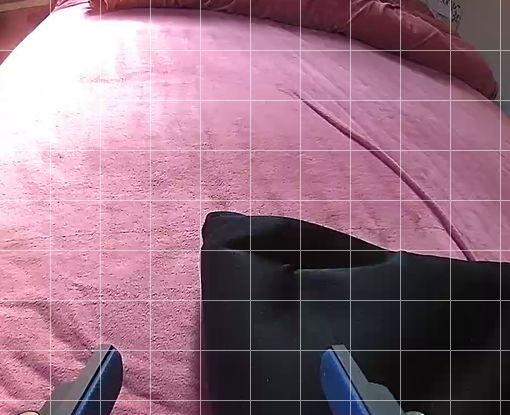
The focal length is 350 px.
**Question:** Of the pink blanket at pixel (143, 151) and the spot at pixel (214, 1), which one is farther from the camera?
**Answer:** That would be the spot at pixel (214, 1).

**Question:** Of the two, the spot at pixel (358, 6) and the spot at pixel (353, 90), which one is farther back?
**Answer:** The spot at pixel (358, 6) is the more distant one.

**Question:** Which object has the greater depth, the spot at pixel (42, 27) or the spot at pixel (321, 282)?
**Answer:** It's the spot at pixel (42, 27).

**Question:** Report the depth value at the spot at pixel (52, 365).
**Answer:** Roughly 17.2 centimeters from the viewpoint.

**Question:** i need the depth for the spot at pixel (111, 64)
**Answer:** Somewhere near 50.9 centimeters.

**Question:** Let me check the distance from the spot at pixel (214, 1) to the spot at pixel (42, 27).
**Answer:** I'd say 48.6 centimeters.

